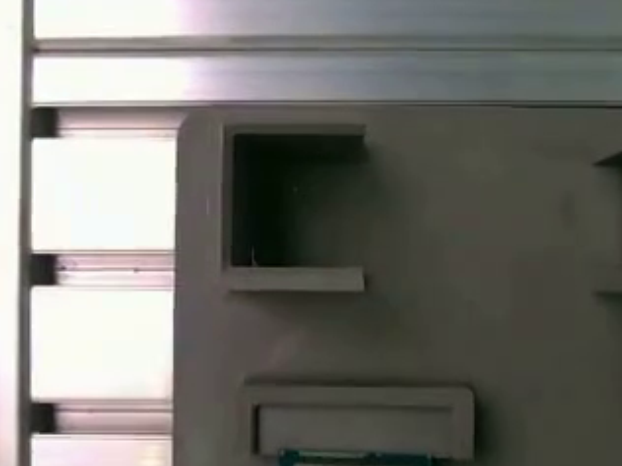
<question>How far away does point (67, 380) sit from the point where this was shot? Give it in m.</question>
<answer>0.209 m</answer>
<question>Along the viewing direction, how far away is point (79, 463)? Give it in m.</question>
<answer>0.208 m</answer>
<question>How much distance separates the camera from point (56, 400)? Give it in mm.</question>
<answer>209 mm</answer>
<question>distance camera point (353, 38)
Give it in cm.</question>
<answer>21.3 cm</answer>
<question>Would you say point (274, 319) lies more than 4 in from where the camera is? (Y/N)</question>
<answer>Y</answer>
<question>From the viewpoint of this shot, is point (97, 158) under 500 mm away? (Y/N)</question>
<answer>Y</answer>
